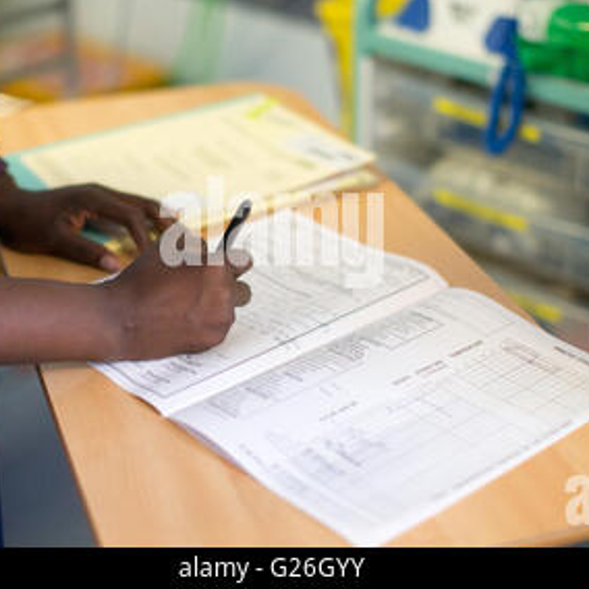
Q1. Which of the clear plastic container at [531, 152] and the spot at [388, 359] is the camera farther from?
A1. That would be the clear plastic container at [531, 152].

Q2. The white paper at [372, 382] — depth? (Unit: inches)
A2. Roughly 38.6in from the viewpoint.

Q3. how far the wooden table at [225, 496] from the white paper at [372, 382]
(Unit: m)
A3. Straight line: 0.143m.

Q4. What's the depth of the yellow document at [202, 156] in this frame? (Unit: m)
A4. Its depth is about 1.308m.

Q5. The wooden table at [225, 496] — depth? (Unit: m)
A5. Looks like 0.900m.

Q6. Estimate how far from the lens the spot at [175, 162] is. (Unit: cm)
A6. 129.3cm from the camera.

